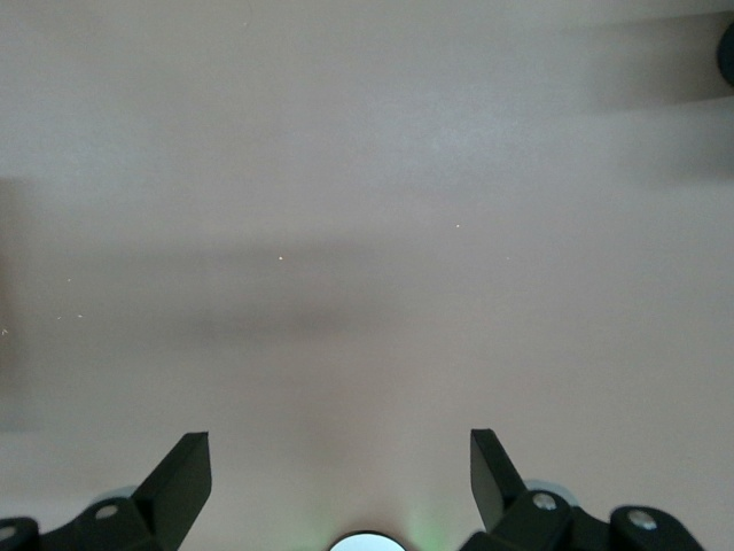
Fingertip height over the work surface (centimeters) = 45
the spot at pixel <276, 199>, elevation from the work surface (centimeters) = 0
